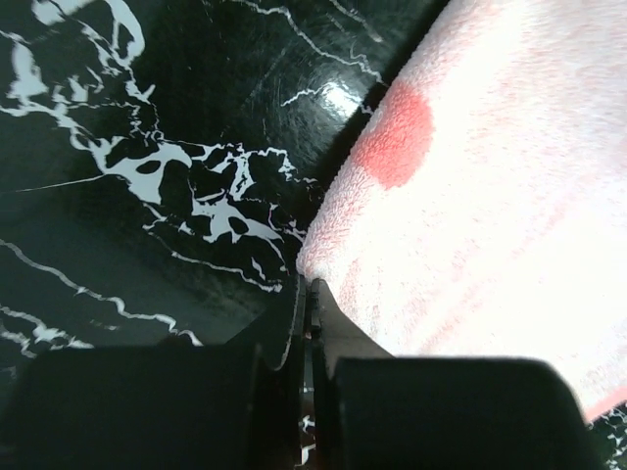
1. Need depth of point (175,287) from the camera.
~17.4 centimeters
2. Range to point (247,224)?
~16.8 centimeters
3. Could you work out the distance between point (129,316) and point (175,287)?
~2.6 centimeters
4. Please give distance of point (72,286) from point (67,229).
~2.7 centimeters
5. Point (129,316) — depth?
~17.6 centimeters
